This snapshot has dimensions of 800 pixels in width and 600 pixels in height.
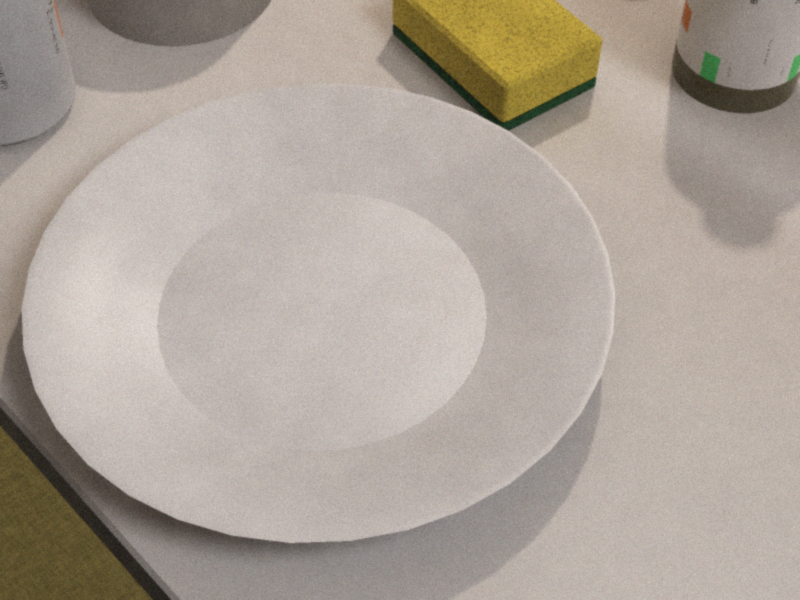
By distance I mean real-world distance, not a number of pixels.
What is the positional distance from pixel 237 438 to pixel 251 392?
0.073ft

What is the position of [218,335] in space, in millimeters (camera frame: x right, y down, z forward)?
(-74, 14, 537)

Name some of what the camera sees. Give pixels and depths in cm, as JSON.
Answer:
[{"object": "plate", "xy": [318, 312], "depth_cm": 54.4}]

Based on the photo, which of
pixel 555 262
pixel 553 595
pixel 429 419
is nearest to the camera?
pixel 553 595

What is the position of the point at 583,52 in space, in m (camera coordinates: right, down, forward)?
(0.085, -0.115, 0.612)

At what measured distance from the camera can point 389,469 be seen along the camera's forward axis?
49.0 centimetres

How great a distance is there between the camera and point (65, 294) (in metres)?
0.531

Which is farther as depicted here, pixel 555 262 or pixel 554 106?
pixel 554 106

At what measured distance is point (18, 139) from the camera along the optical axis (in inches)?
23.82

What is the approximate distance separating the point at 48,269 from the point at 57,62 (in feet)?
0.378

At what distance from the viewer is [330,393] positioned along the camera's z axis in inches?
20.42

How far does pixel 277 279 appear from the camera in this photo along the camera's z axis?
55.6 centimetres

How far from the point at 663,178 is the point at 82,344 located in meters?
0.268

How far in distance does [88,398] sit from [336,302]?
110 mm

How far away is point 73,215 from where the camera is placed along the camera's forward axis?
0.553 meters

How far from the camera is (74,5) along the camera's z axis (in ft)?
2.217

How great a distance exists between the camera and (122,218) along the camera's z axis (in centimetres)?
56.2

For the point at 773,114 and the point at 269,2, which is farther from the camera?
the point at 269,2
